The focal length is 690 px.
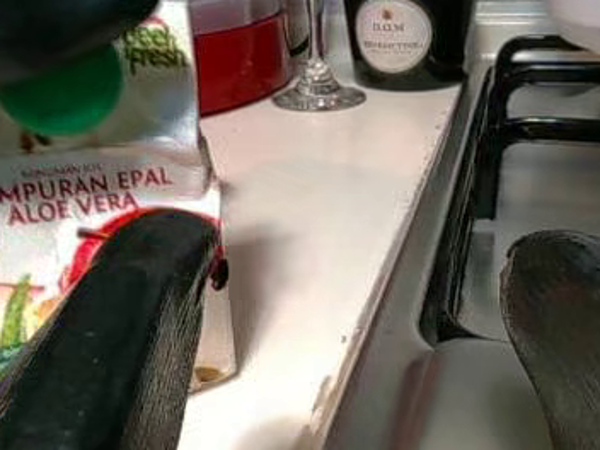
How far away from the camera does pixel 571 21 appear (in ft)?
1.16

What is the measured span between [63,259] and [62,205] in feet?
0.04

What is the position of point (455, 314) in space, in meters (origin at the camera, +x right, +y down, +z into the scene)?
(0.046, 0.026, 0.204)

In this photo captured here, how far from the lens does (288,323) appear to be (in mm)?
216

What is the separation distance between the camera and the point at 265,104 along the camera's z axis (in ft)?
1.55

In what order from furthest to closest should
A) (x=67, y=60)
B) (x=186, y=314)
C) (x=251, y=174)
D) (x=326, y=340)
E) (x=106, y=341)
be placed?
(x=251, y=174) → (x=326, y=340) → (x=67, y=60) → (x=186, y=314) → (x=106, y=341)

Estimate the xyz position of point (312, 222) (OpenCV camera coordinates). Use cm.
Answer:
(0.5, -0.1, 28.2)

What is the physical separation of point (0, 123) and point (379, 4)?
1.149ft

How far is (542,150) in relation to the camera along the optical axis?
0.28m

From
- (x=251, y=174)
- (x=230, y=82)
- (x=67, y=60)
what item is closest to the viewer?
(x=67, y=60)

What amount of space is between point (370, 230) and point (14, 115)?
15.1cm

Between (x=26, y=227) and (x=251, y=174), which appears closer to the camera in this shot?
(x=26, y=227)

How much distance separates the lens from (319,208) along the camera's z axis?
0.965ft

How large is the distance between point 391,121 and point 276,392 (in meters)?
0.26

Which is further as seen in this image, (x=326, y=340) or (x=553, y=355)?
(x=326, y=340)

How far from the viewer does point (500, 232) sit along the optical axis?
253 mm

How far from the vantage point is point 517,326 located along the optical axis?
0.344ft

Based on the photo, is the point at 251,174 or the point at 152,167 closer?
the point at 152,167

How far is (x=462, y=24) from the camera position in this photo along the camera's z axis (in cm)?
47.1

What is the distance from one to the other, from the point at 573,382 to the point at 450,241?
0.16m

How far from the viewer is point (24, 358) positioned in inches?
2.67

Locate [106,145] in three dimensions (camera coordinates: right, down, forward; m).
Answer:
(-0.047, -0.019, 0.167)
